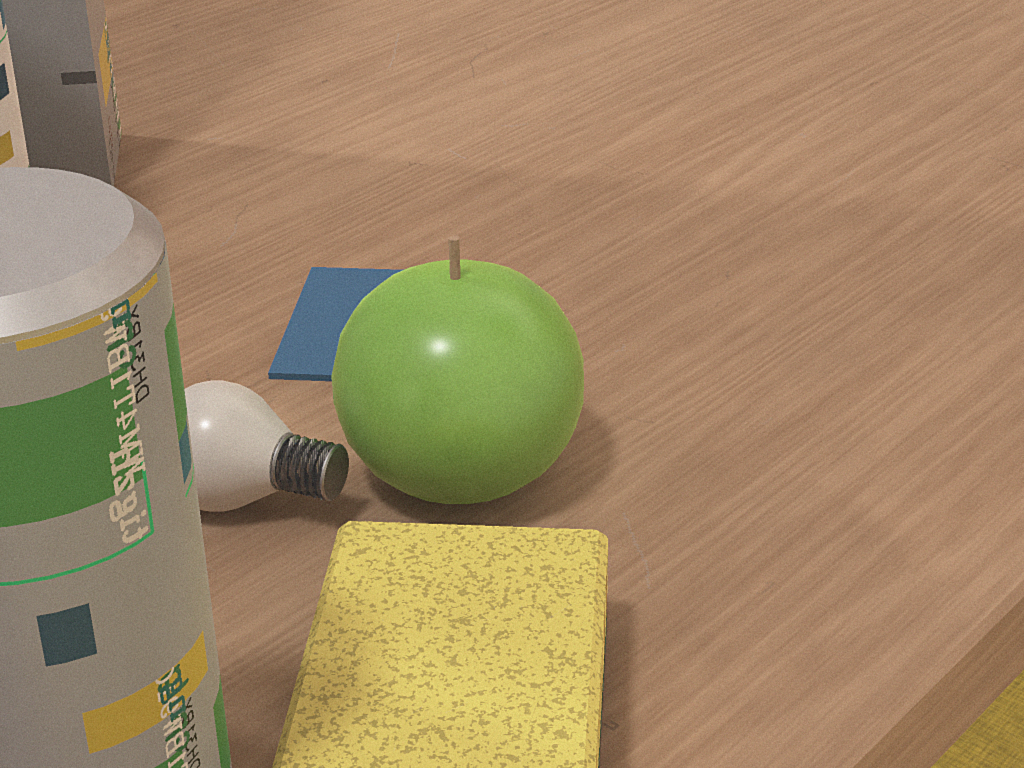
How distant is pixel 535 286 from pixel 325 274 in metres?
0.128

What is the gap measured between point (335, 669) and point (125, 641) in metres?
0.072

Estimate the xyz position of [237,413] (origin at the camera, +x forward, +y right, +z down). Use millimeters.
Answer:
(417, -64, 7)

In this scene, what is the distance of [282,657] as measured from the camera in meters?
0.385

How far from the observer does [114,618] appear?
272 mm

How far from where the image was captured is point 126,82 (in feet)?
2.218

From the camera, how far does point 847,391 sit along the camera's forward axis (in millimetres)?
476

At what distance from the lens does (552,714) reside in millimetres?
328

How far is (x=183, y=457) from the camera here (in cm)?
27.8

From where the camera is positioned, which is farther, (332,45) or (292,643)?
(332,45)

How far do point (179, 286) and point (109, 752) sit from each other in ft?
0.879

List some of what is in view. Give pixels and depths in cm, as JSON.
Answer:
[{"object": "bulb", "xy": [254, 450], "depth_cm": 41.5}]

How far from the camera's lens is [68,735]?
277 millimetres

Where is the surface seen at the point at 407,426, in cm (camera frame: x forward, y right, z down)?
(40.3, -2.4, 1.0)

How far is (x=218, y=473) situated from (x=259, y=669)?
5.4cm

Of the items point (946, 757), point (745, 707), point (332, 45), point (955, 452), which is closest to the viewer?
point (745, 707)

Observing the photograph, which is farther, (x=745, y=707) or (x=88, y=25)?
(x=88, y=25)

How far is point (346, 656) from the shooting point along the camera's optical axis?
343 mm
